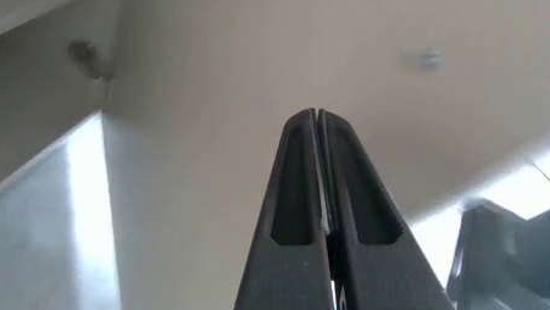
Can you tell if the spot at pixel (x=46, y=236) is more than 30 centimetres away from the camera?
Yep.
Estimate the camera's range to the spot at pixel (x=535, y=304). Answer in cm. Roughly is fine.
42 centimetres.
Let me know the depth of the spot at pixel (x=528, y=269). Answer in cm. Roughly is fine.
42 centimetres.
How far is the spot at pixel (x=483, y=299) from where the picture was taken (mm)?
423 millimetres.
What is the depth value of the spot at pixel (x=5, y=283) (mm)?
599 millimetres.
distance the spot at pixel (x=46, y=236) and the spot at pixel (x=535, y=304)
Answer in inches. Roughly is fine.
27 inches.
